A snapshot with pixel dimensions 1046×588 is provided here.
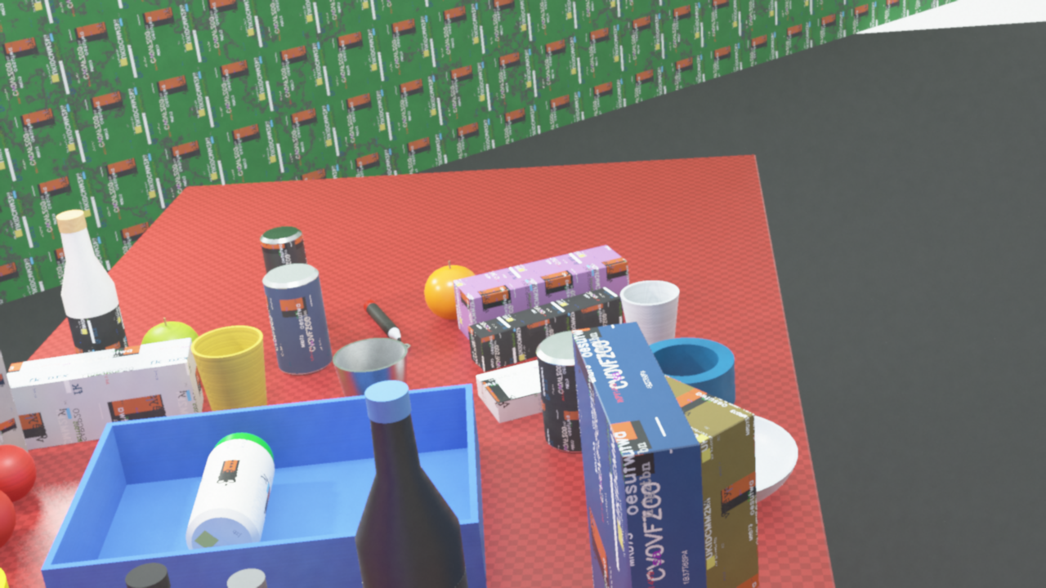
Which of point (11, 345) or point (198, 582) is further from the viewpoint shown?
point (11, 345)

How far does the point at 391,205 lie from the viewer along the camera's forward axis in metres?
2.170

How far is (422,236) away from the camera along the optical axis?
2.034 metres

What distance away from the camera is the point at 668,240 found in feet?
6.340

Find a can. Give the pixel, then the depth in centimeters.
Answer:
(297, 319), 161.6 centimeters

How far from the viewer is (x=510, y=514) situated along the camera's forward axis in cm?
133.4

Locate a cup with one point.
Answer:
(652, 309)

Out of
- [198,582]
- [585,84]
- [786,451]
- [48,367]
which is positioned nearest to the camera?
[198,582]

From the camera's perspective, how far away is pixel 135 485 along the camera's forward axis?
1444 millimetres

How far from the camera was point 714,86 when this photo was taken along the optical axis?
5.126m

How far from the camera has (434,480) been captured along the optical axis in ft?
4.587

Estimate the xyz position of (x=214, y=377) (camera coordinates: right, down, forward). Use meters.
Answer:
(-0.333, 0.090, 1.481)

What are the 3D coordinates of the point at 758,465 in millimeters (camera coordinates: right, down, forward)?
(233, 169, 1358)

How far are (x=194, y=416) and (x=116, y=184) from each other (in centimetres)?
266.7

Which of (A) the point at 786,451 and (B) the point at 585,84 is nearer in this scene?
(A) the point at 786,451

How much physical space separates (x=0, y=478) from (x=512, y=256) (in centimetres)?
77.9

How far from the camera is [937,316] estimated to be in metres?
3.215

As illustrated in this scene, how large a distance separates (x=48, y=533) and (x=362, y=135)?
3.075 meters

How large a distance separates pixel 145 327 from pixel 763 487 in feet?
3.040
